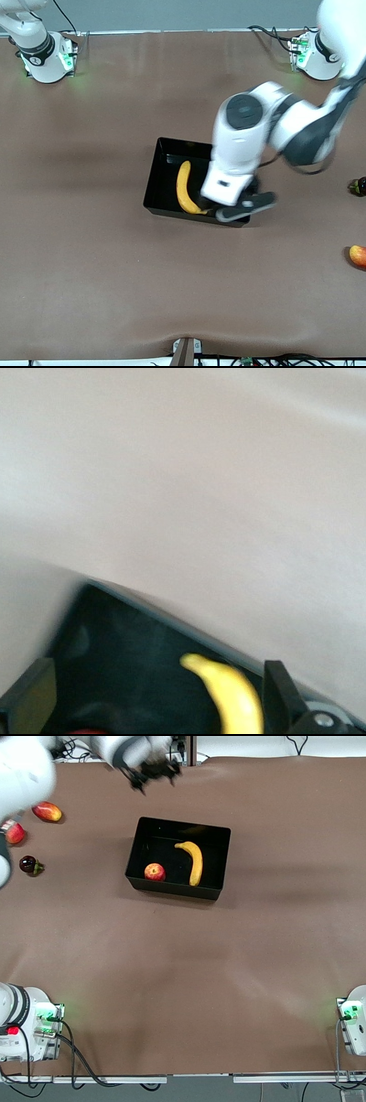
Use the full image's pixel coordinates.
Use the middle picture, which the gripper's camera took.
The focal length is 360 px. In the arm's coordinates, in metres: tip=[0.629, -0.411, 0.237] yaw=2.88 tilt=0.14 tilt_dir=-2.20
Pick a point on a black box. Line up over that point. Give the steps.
Black box: at (123, 651)
Spot straight below the gripper: (161, 610)
Offset right in the image ≈ -0.043 m
Offset up in the image ≈ -0.045 m
Image right, in the arm's axes = (cos(yaw), sin(yaw)) = (cos(2.88), sin(2.88)) = (-0.966, 0.259)
Image up, in the arm's axes = (-sin(yaw), cos(yaw)) = (-0.259, -0.966)
Move = offset right · image right + offset up · image up = -0.043 · (-0.966, 0.259) + (-0.045) · (-0.259, -0.966) = (0.053, 0.032) m
New position = tip + move = (0.629, -0.411) + (0.053, 0.032) = (0.682, -0.379) m
Length of the move = √(0.053² + 0.032²) = 0.062 m
Lined up to begin with (within 0.02 m)? 0.062 ≥ 0.02, so no
